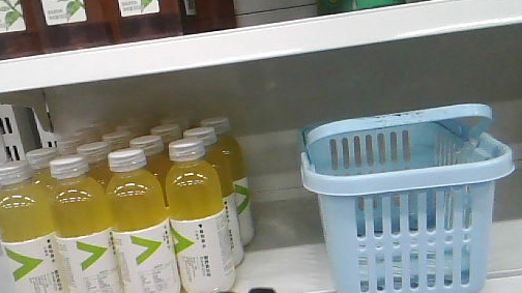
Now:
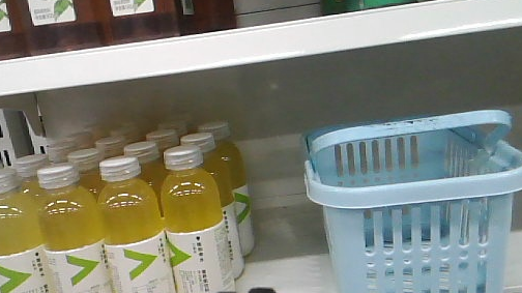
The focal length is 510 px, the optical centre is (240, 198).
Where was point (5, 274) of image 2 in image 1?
[19, 260]
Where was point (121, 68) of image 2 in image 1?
[129, 65]
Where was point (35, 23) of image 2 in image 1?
[49, 23]
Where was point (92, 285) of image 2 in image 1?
[101, 270]
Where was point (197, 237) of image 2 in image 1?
[199, 225]
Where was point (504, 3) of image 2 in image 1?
[487, 4]
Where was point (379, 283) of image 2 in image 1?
[370, 267]
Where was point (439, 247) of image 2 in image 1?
[426, 233]
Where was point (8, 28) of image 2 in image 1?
[23, 27]
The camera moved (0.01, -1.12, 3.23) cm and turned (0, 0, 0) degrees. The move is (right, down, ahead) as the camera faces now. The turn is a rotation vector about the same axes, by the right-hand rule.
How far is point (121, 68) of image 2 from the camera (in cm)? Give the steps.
In image 1: (129, 65)
Lens distortion: small
Without the rotation = (129, 65) rotated by (0, 0, 0) degrees = (129, 65)
Parallax in x = 129 - 121 = 8 px, too small to triangulate
Estimated depth ≈ 45.7 cm
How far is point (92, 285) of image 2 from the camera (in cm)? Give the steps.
In image 1: (101, 270)
Lens distortion: small
Without the rotation = (101, 270) rotated by (0, 0, 0) degrees = (101, 270)
Parallax in y = 270 - 285 = -15 px
Pixels from centre = 270 - 198 = 72 px
Depth = (focal length × move down - pixels from centre × move ahead) / parallax = (510 × (-1.12) - 72 × 3.23) / (-15) = (-571.2 - 232.56) / (-15) = -803.76 / (-15) = 53.6 cm
